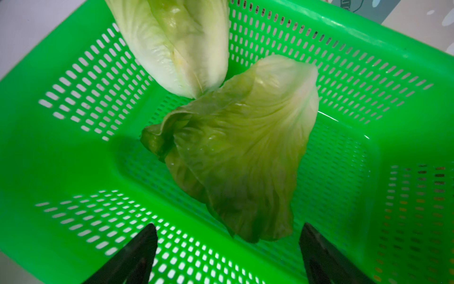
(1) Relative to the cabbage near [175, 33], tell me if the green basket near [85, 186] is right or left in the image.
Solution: left
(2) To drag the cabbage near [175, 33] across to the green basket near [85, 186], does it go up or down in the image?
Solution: down
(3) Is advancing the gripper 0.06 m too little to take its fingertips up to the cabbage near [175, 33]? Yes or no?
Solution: yes
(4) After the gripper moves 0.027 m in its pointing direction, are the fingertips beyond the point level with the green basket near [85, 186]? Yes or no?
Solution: no
